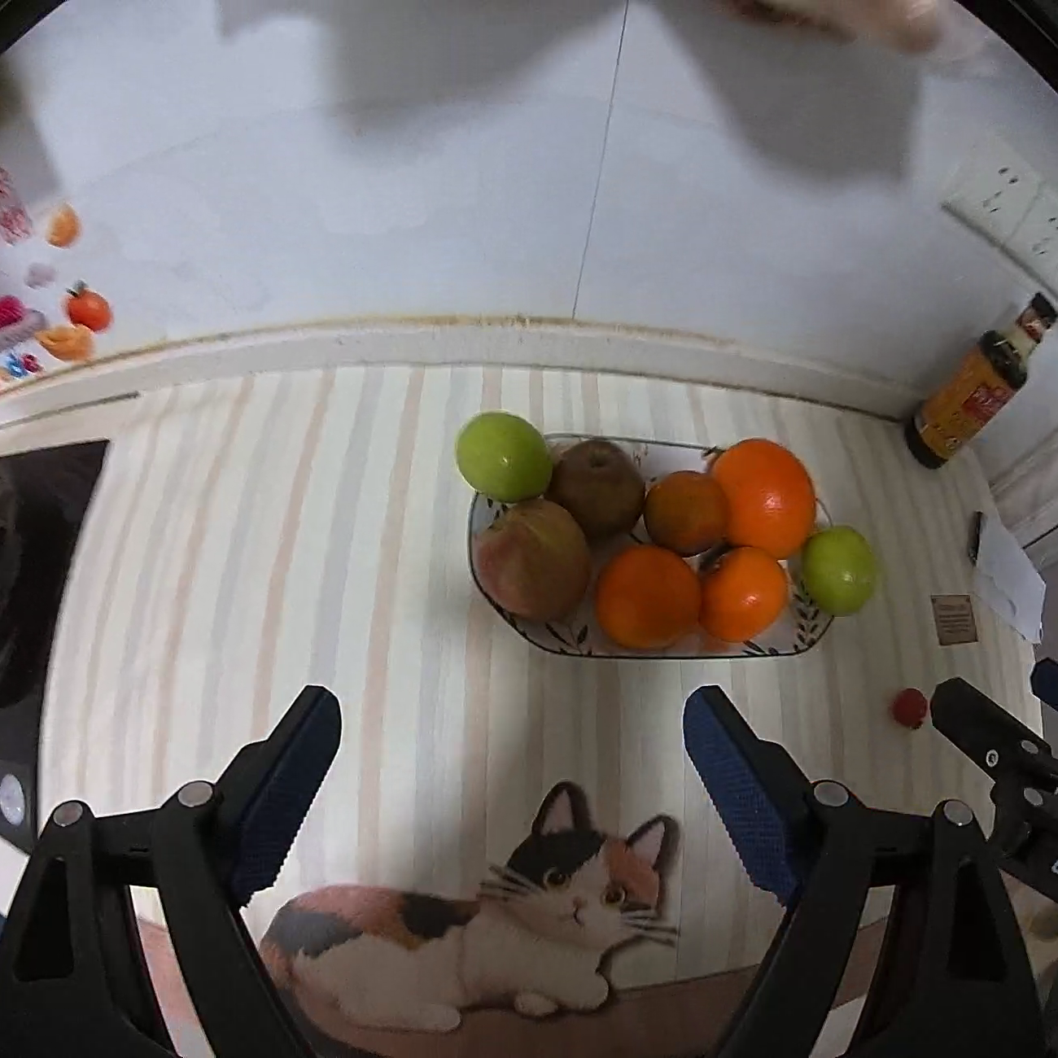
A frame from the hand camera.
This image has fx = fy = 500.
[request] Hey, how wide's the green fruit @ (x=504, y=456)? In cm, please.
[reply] 5.9
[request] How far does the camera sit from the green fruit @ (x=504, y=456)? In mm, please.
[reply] 278
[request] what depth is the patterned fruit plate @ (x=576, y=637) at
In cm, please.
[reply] 29.6
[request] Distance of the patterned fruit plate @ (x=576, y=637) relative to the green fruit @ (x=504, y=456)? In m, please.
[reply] 0.115
